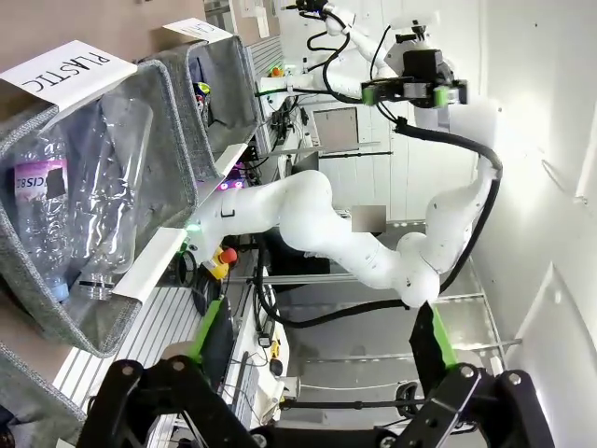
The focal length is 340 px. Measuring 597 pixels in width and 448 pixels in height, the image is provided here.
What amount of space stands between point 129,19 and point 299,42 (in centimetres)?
205.4

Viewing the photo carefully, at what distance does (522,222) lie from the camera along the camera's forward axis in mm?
2060

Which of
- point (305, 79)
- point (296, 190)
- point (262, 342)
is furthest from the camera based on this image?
point (305, 79)

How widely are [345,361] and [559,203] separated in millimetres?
1950

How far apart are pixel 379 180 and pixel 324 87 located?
1481 millimetres

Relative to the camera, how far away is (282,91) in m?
1.374

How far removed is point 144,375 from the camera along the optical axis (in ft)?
0.308

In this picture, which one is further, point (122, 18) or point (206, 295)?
point (206, 295)

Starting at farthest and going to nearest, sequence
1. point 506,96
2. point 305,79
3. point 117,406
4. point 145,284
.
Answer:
1. point 506,96
2. point 305,79
3. point 145,284
4. point 117,406

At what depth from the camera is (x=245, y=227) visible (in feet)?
2.417

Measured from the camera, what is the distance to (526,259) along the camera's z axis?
2.044m

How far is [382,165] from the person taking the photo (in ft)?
8.911

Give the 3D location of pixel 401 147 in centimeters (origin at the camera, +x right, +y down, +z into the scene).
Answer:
(89.9, -68.8, 260.7)

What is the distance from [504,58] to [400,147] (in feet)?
3.722

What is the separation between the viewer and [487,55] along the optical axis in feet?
6.886

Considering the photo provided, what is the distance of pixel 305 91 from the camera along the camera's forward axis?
1.461 metres

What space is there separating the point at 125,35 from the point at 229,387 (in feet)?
2.586

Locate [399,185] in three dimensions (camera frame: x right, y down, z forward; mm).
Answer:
(936, -398, 2807)

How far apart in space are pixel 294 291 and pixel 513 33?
266.0 centimetres

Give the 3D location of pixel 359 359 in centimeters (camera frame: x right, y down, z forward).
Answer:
(54.4, 102.4, 253.3)

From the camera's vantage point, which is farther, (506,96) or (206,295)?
(506,96)

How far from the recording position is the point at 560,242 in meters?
1.649
